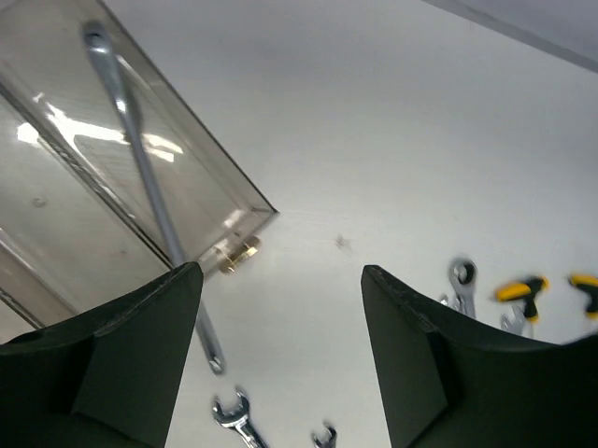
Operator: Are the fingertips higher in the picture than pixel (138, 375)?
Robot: Yes.
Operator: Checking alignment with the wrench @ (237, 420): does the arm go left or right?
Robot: My answer: left.
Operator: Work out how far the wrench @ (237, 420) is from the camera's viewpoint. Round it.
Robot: About 13 inches.
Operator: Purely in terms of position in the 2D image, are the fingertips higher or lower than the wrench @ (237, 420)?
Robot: In the 2D image, the fingertips appear higher than the wrench @ (237, 420).
